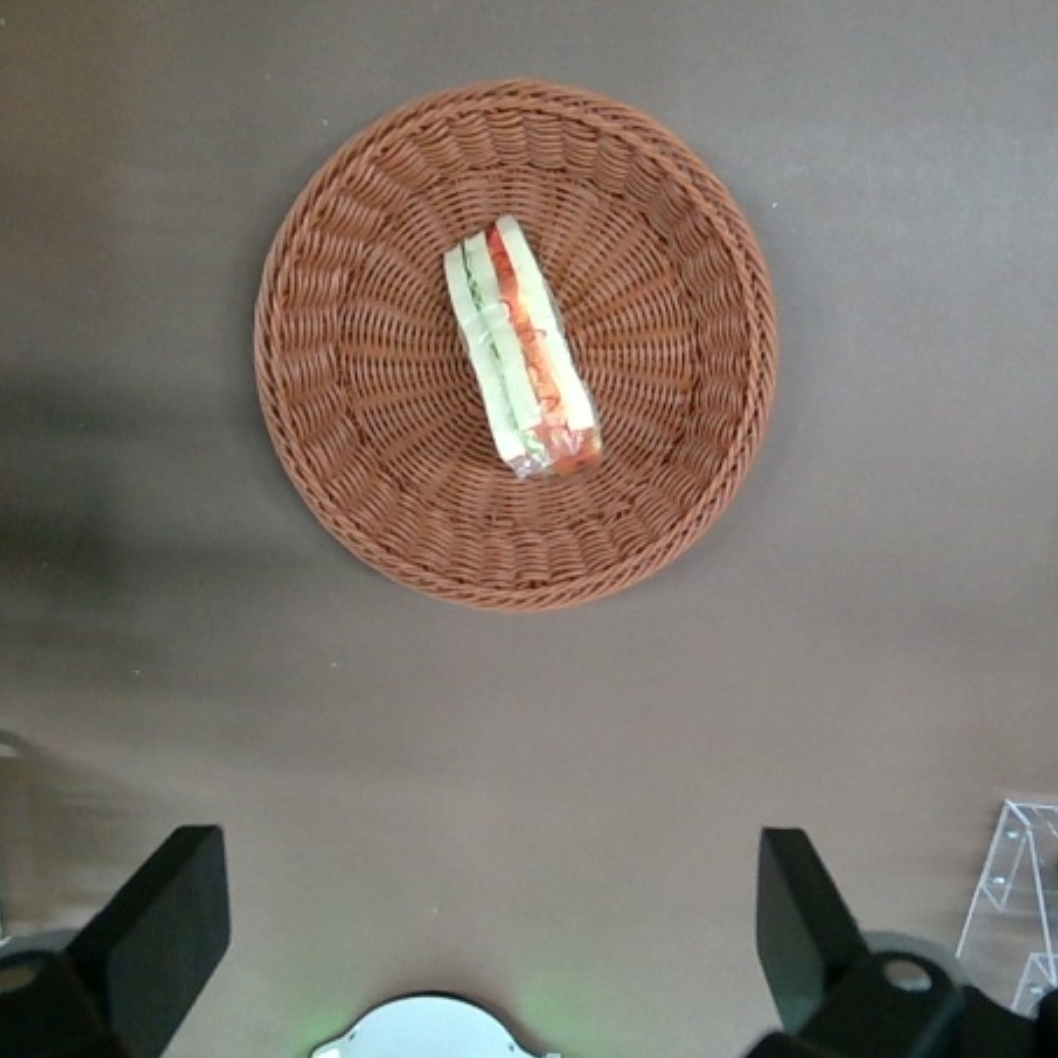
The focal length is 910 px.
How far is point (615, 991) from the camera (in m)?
0.710
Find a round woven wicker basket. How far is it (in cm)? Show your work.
Position in the image: (374, 365)
Endpoints: (331, 161), (700, 531)
Apparent size = sqrt((700 - 331)**2 + (531 - 161)**2) = 523 px
Real size ~ 28.9 cm
Depth = focal length * real size / apparent size = 910 * 28.9 / 523 = 50.3 cm
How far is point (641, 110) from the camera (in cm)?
47.4
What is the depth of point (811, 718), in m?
0.640
